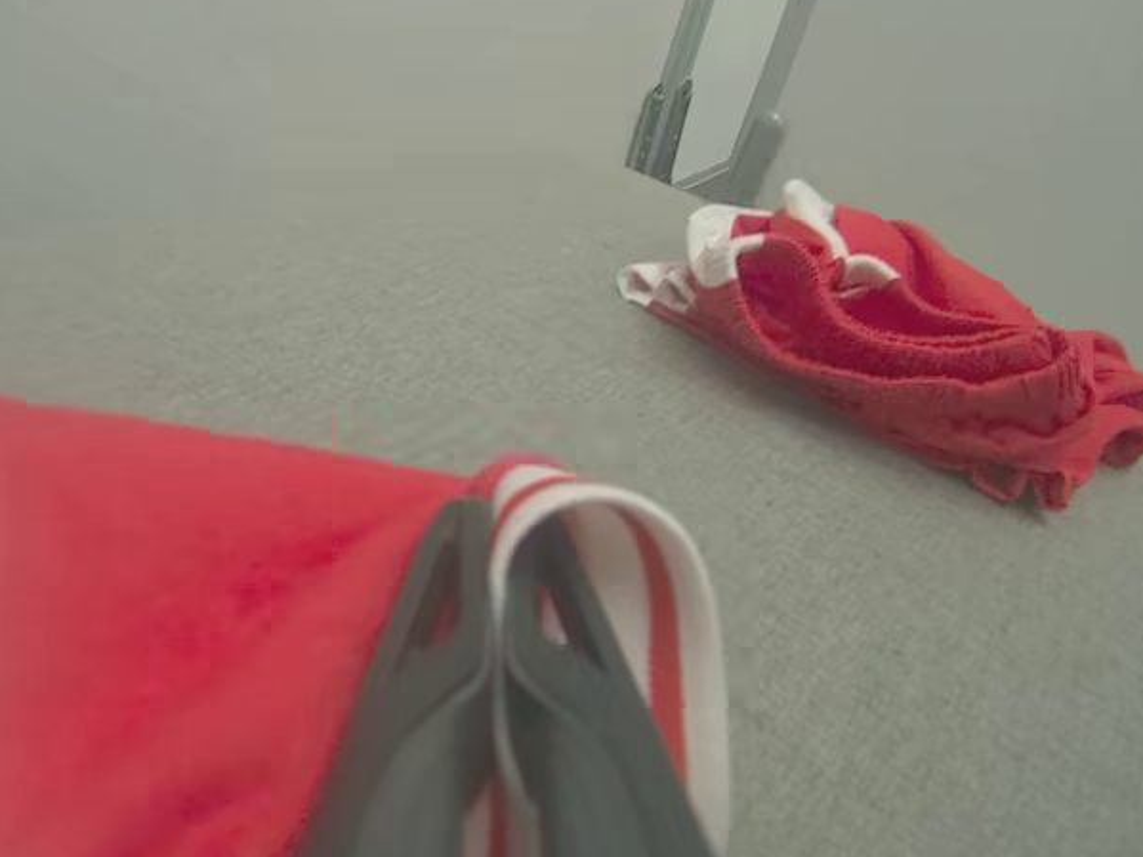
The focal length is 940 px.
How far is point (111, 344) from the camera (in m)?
0.258
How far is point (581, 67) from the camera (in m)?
1.017
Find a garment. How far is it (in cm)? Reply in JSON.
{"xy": [815, 287], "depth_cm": 29.9}
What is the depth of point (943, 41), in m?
0.938
